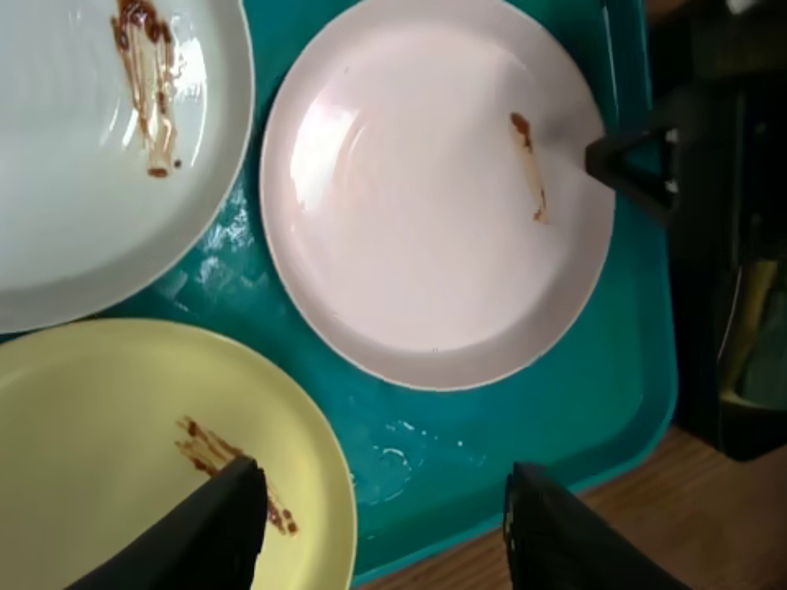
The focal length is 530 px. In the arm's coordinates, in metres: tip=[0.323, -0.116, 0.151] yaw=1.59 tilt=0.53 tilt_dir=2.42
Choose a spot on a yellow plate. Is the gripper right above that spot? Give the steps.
Yellow plate: pixel (25, 467)
Going straight down, the gripper lands at: (264, 353)
Offset right in the picture ~ -0.090 m
Offset up in the picture ~ -0.041 m
Picture right, in the arm's axes = (cos(yaw), sin(yaw)) = (cos(1.59), sin(1.59)) = (-0.019, 1.000)
Picture up, in the arm's axes = (-sin(yaw), cos(yaw)) = (-1.000, -0.019)
Move = offset right * picture right + offset up * picture up = -0.090 * (-0.019, 1.000) + (-0.041) * (-1.000, -0.019) = (0.043, -0.089) m
Goal = tip + move = (0.323, -0.116) + (0.043, -0.089) = (0.366, -0.205) m
Distance to move = sqrt(0.043**2 + (-0.089)**2) = 0.099 m
Lined up (within 0.02 m)? 0.099 >= 0.02, so no
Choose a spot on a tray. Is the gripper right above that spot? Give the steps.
Tray: pixel (574, 417)
Going straight down, the gripper lands at: (264, 353)
Offset right in the picture ~ 0.181 m
Offset up in the picture ~ -0.051 m
Picture right, in the arm's axes = (cos(yaw), sin(yaw)) = (cos(1.59), sin(1.59)) = (-0.019, 1.000)
Picture up, in the arm's axes = (-sin(yaw), cos(yaw)) = (-1.000, -0.019)
Move = offset right * picture right + offset up * picture up = 0.181 * (-0.019, 1.000) + (-0.051) * (-1.000, -0.019) = (0.048, 0.182) m
Goal = tip + move = (0.323, -0.116) + (0.048, 0.182) = (0.371, 0.066) m
Distance to move = sqrt(0.048**2 + 0.182**2) = 0.188 m
Lined up (within 0.02 m)? 0.188 >= 0.02, so no
